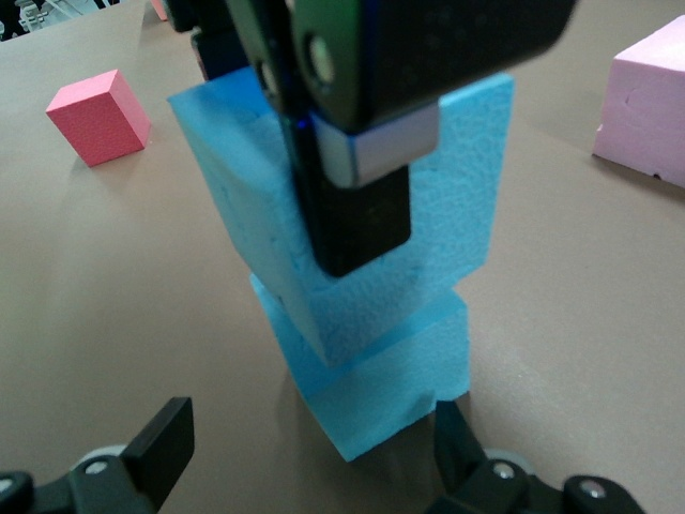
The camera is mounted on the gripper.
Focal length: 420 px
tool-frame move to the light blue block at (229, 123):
left by 0.6 inches, up by 3.9 inches, back by 2.3 inches
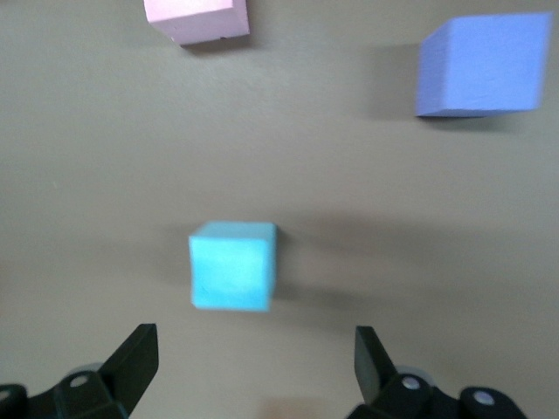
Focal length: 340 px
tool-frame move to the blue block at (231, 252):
left by 1.1 inches, up by 0.6 inches, forward by 4.2 inches
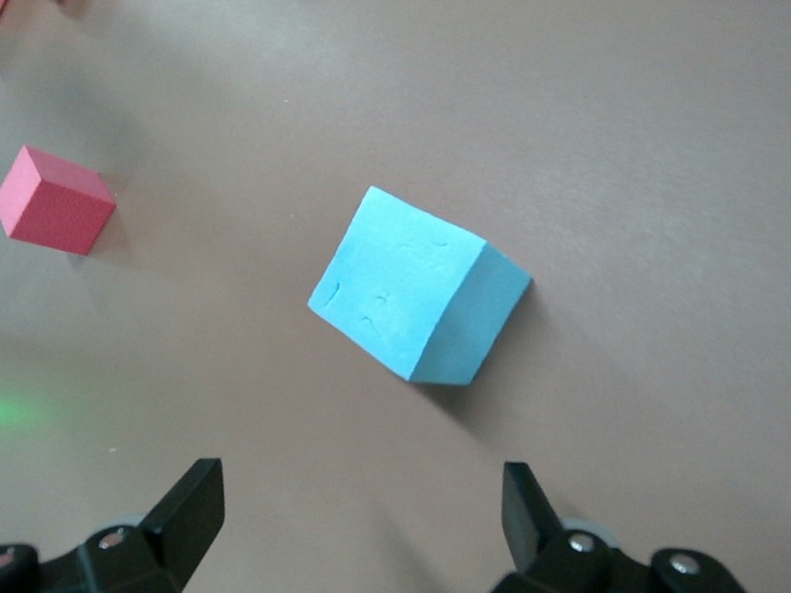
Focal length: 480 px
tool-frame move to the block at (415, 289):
right by 0.7 inches, up by 2.4 inches, forward by 1.1 inches
